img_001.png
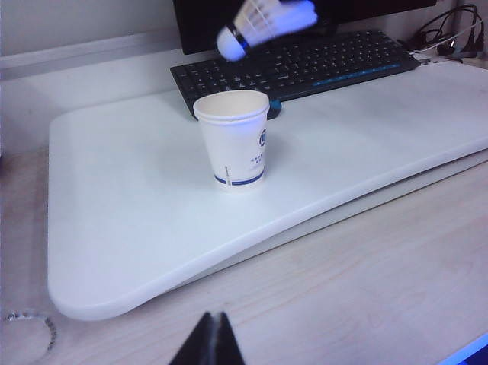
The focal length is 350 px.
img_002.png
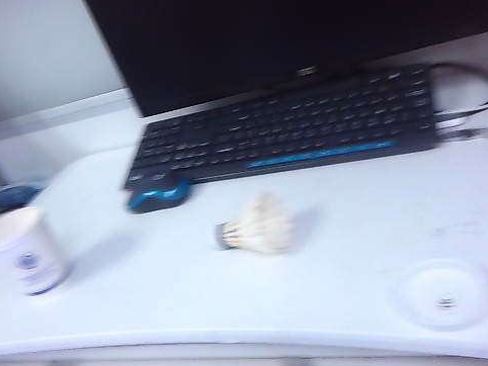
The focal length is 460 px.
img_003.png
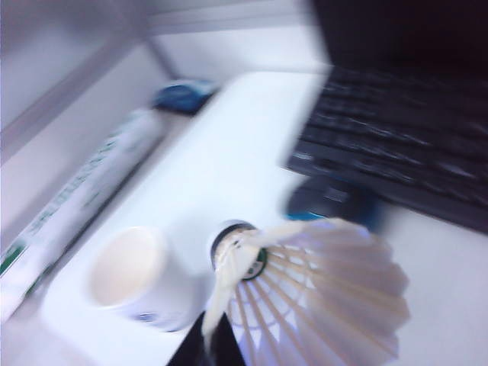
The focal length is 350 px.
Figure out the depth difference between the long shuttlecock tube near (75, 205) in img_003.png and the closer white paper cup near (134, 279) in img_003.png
0.270 m
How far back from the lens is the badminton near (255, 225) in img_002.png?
0.451 m
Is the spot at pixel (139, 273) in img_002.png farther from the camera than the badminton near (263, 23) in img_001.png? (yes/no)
Yes
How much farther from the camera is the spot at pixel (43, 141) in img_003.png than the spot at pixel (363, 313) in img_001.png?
0.309 m
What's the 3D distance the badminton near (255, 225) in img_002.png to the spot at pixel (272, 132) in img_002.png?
0.211 m
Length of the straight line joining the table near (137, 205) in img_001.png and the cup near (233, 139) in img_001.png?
0.128 m
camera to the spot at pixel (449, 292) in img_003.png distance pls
0.259 m
